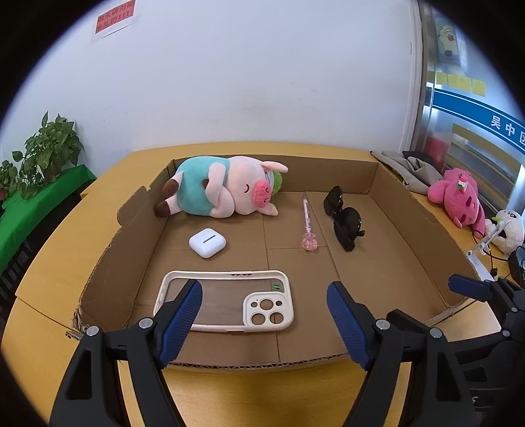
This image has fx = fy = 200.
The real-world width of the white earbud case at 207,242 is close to 0.04m.
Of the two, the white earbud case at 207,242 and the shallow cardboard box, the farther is the shallow cardboard box.
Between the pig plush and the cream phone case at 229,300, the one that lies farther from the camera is the pig plush.
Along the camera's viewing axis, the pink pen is 0.31m out.
